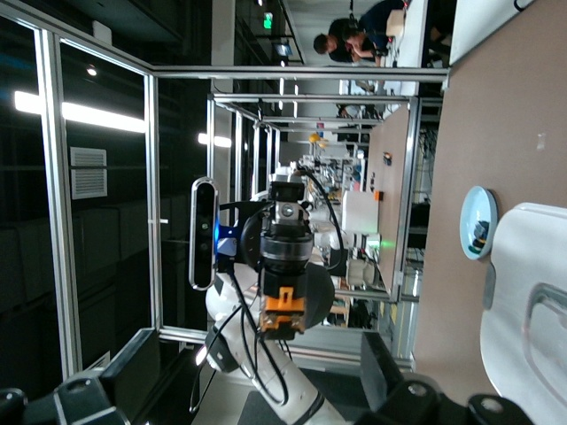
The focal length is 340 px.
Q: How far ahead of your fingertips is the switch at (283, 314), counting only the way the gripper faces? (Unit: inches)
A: Roughly 3 in.
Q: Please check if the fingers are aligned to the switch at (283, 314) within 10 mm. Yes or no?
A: No.
